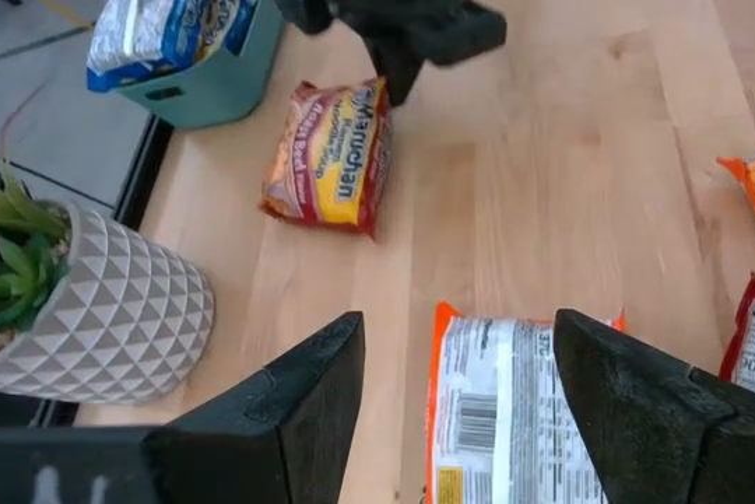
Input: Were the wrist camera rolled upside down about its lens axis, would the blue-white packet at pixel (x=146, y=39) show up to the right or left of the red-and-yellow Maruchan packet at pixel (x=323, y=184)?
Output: Right.
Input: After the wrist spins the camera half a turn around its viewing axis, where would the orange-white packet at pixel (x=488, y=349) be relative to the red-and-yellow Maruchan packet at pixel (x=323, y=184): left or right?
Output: Left.
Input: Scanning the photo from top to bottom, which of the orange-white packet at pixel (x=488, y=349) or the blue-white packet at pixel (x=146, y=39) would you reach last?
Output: The orange-white packet.
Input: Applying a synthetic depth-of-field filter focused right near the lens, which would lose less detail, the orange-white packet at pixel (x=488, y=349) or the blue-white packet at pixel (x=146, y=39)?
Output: The orange-white packet.
